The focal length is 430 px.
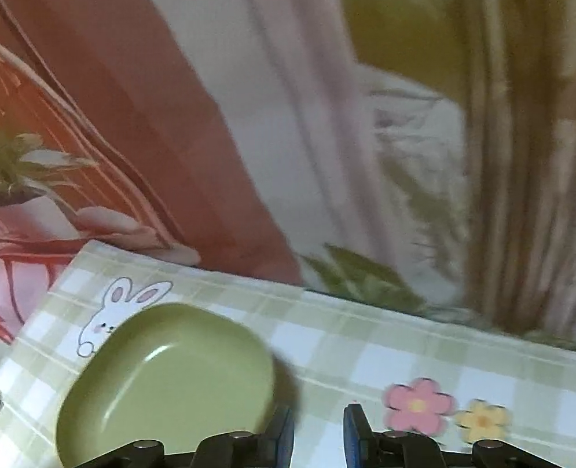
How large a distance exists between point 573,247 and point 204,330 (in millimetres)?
242

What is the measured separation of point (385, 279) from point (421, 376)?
3.76 inches

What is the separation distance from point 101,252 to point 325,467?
344 millimetres

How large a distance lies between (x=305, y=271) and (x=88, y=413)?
0.207 metres

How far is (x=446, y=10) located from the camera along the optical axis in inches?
6.03

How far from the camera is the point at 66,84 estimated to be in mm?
264

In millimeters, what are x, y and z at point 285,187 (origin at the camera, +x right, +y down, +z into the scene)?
(-2, -31, 287)

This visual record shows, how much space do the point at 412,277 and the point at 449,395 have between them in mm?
102

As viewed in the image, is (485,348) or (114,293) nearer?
(485,348)

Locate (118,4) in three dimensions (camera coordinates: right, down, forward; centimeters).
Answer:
(-9.3, -13.0, 20.2)

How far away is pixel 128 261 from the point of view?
0.423m

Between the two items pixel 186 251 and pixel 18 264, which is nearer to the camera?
pixel 186 251

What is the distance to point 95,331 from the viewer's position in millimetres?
351

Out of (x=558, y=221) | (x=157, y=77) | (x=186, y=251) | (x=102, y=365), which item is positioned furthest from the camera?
(x=186, y=251)

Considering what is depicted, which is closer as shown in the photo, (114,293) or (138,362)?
(138,362)

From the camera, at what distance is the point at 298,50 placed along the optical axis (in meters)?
0.200

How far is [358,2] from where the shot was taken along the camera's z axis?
0.168 m

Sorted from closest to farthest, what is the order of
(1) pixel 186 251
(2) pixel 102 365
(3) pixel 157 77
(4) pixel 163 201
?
(3) pixel 157 77
(2) pixel 102 365
(4) pixel 163 201
(1) pixel 186 251

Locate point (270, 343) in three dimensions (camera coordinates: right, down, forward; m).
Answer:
(-0.013, 0.075, 0.293)

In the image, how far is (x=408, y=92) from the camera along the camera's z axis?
194mm

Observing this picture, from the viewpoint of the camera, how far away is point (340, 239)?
1.022ft

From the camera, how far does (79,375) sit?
0.273 m

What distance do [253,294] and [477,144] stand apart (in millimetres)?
208
